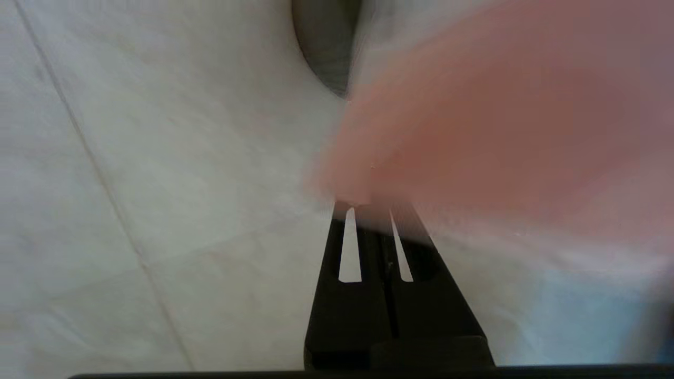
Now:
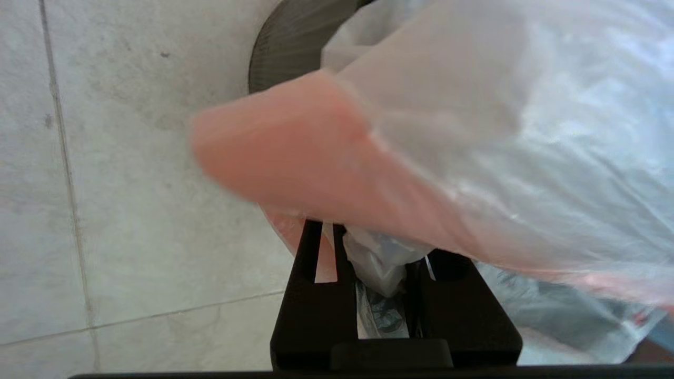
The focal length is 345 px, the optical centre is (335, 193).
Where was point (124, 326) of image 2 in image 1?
[172, 264]
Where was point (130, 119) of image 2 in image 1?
[115, 56]
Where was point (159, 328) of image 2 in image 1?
[204, 262]
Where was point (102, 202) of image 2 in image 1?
[116, 148]
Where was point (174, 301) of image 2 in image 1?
[211, 235]
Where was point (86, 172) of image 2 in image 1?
[91, 119]
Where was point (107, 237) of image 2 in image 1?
[131, 181]
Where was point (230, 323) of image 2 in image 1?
[271, 250]
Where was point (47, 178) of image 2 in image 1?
[58, 132]
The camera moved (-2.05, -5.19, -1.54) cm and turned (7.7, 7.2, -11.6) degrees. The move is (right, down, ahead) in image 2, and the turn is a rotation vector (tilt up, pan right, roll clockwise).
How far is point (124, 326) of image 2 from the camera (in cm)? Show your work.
Match in image 1: (172, 264)
Lens distortion: small
Corrected for the turn = (172, 264) rotated by (-7.7, -7.2, 11.6) degrees = (91, 278)
Disparity in y = 278 - 326 = -48 px
Pixels from centre = 278 - 193 = 85 px
Depth = (focal length * move down - pixels from centre * move ahead) / disparity = (345 * (-5.19) - 85 * (-1.54)) / (-48) = (-1790.55 - (-130.9)) / (-48) = -1659.65 / (-48) = 34.6 cm
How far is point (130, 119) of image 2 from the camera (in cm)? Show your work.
Match in image 1: (115, 56)
Lens distortion: small
Corrected for the turn = (115, 56) rotated by (-7.7, -7.2, 11.6) degrees = (93, 51)
Disparity in y = 51 - 119 = -68 px
Pixels from centre = 51 - 193 = -142 px
Depth = (focal length * move down - pixels from centre * move ahead) / disparity = (345 * (-5.19) - (-142) * (-1.54)) / (-68) = (-1790.55 - 218.68) / (-68) = -2009.23 / (-68) = 29.5 cm
